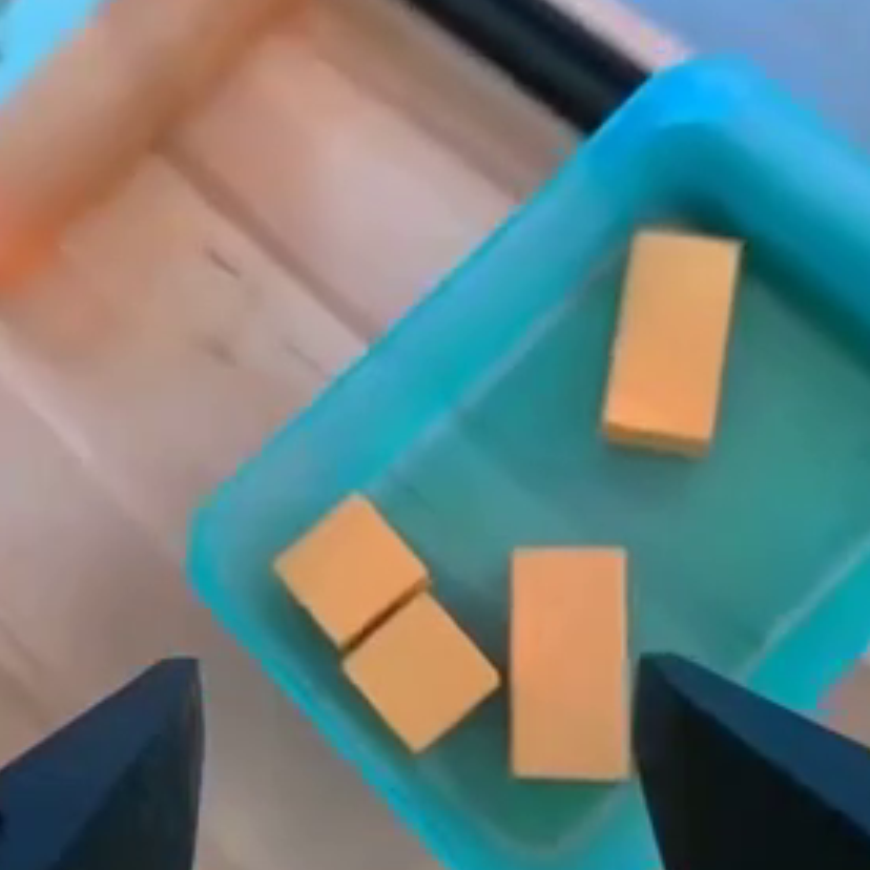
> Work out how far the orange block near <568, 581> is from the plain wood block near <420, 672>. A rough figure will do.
~0.05 meters
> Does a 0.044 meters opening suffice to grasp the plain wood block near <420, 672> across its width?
yes
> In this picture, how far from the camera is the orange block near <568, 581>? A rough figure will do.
Roughly 0.28 meters.
